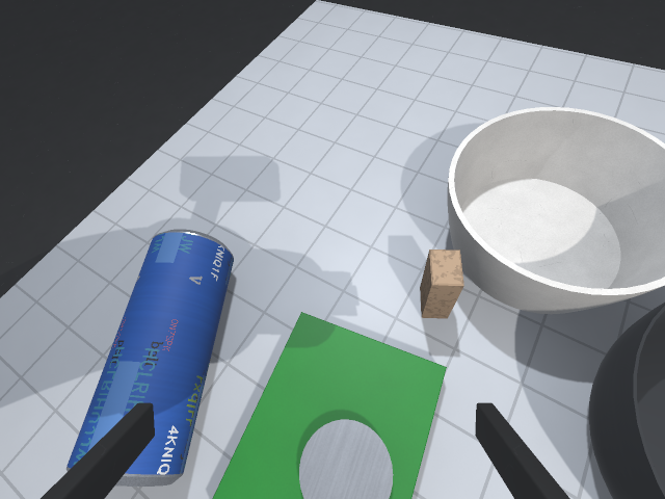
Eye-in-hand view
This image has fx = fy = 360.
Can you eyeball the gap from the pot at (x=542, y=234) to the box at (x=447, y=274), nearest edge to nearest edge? 0.7 cm
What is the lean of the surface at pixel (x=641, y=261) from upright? 13 degrees
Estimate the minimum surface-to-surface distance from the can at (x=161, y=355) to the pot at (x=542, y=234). 14.1 cm
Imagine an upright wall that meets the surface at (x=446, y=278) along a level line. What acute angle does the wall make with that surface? 89 degrees
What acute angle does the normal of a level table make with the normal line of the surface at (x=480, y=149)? 81 degrees
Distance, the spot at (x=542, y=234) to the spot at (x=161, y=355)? 24.6 cm
